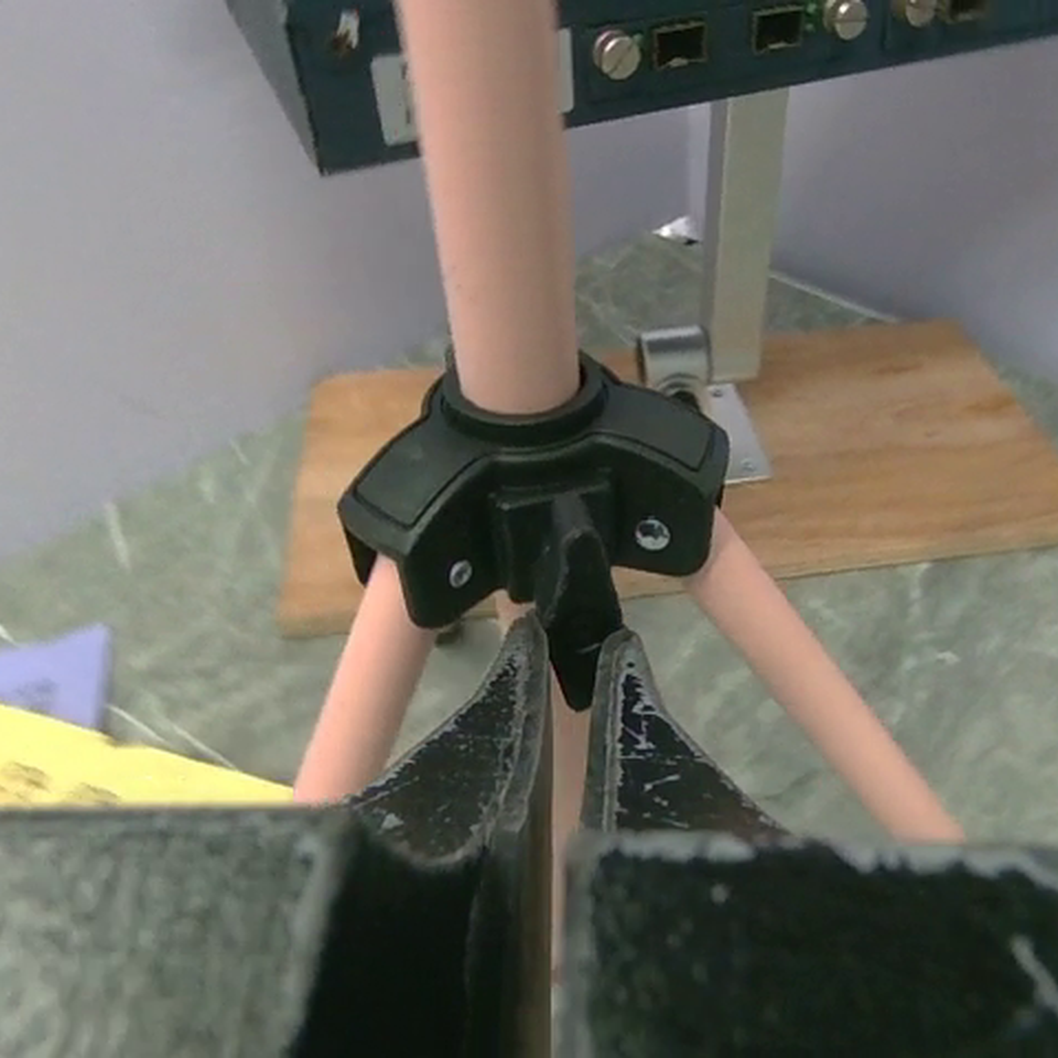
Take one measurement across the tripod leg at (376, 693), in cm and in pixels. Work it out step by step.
Real size ≈ 1.2 cm
Endpoints: (334, 677), (408, 705)
Size in pixels = √((408 - 334)² + (705 - 677)²) = 79 px
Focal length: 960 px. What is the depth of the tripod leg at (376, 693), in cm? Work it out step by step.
Depth = focal length · real size / size in pixels = 960 · 1.2 / 79 = 14.6 cm
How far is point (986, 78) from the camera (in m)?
0.61
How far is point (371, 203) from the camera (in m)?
0.60
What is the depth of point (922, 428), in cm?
57.3
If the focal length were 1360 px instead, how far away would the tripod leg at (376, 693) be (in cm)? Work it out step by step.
Depth = focal length · real size / size in pixels = 1360 · 1.2 / 79 = 20.7 cm
